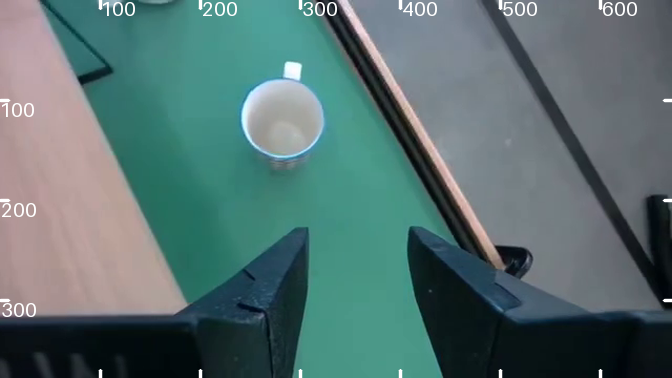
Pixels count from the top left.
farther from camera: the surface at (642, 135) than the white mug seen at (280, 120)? yes
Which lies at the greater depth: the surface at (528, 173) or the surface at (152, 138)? the surface at (528, 173)
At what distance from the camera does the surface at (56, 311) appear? 0.246 meters
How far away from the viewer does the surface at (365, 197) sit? 0.453 meters
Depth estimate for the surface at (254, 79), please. 0.456 meters
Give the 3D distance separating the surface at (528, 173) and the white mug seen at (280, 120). 1.331 meters
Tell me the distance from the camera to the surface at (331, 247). 0.434 meters
